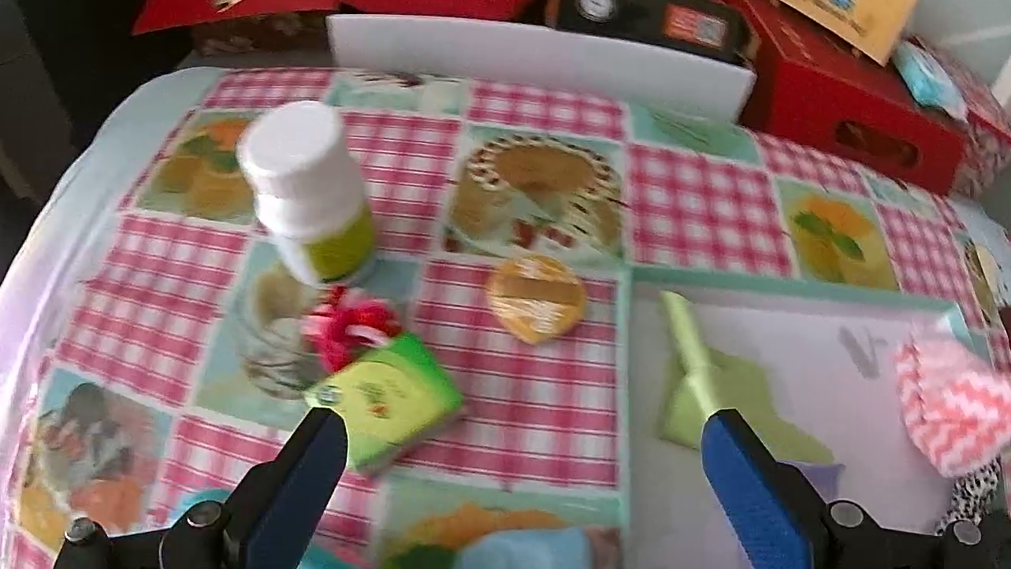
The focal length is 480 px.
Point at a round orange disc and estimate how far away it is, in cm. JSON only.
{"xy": [535, 298], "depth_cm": 25.6}
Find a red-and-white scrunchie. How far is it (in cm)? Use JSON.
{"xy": [345, 328], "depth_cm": 23.4}
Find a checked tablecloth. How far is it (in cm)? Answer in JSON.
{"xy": [547, 372], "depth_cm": 25.1}
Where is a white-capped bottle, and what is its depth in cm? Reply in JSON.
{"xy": [306, 190], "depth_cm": 19.6}
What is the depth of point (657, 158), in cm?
34.2
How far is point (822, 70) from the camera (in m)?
0.407
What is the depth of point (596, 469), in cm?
22.3
